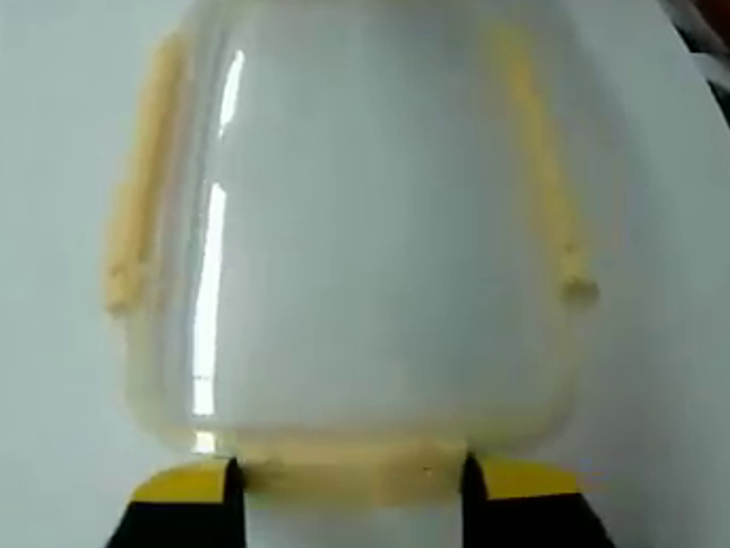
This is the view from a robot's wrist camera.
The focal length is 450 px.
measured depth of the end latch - 4.7 inches
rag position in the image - no rag visible
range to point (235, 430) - 4.9 inches
